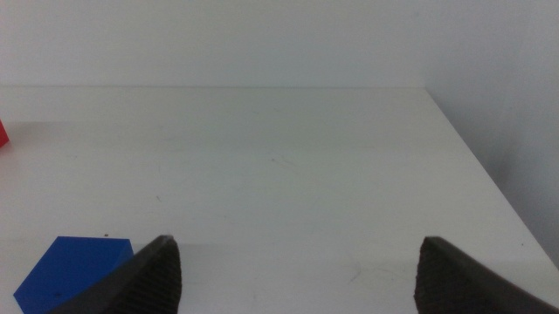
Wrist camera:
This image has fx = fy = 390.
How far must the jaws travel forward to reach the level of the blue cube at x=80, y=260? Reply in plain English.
The forward offset of the blue cube at x=80, y=260 from the gripper's fingertips along the tool axis is 110 millimetres.
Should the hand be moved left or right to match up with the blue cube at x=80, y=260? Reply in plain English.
In the photo, the blue cube at x=80, y=260 is found to the left of the gripper.
